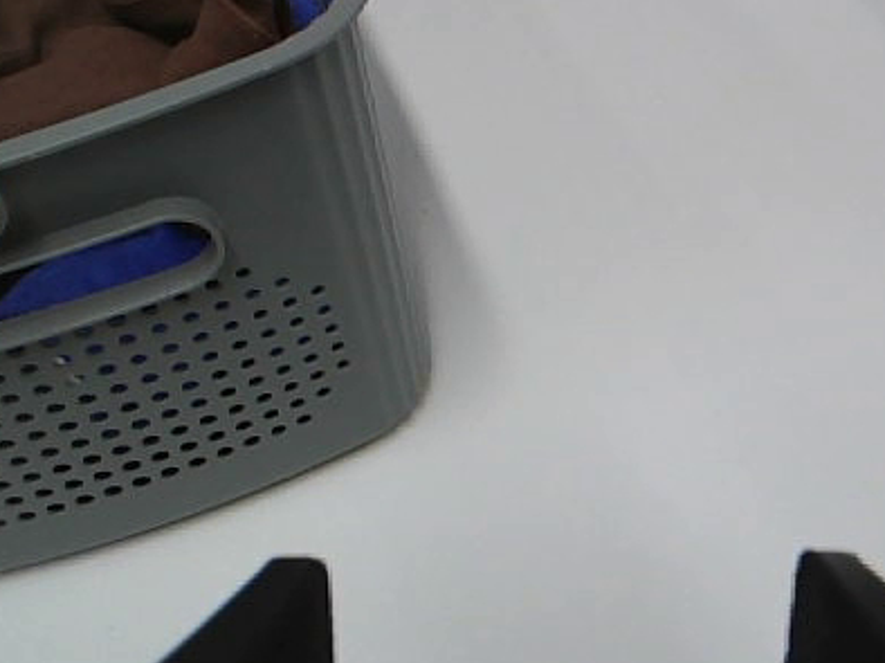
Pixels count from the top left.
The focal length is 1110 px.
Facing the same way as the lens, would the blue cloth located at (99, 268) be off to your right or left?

Left

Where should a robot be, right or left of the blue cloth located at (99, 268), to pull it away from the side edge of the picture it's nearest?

Right

